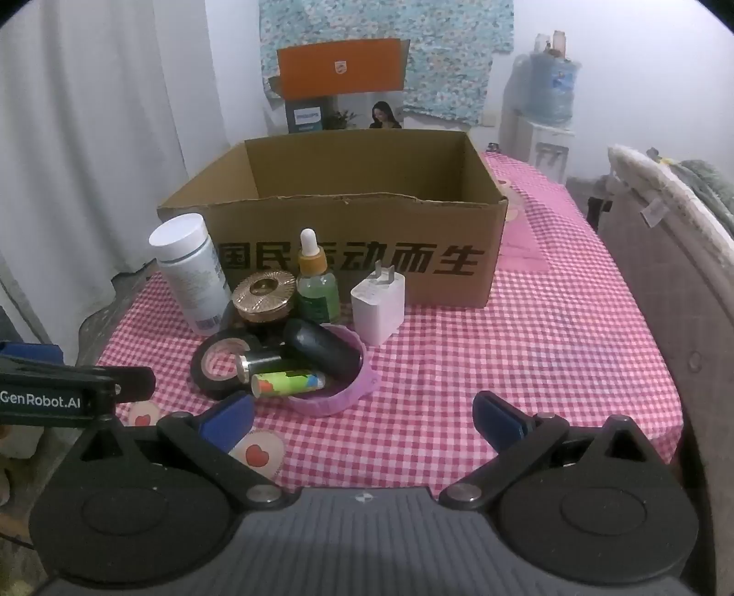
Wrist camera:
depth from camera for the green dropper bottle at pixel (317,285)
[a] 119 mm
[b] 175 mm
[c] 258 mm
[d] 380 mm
c
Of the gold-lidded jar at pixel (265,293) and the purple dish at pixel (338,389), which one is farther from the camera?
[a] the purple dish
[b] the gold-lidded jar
b
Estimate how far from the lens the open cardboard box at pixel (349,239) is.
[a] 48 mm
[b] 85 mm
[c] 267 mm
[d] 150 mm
c
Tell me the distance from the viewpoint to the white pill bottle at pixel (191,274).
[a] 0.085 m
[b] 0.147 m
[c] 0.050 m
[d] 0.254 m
d
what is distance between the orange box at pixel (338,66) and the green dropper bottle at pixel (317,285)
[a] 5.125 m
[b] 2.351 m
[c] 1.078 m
c
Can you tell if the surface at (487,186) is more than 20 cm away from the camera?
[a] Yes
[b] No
a
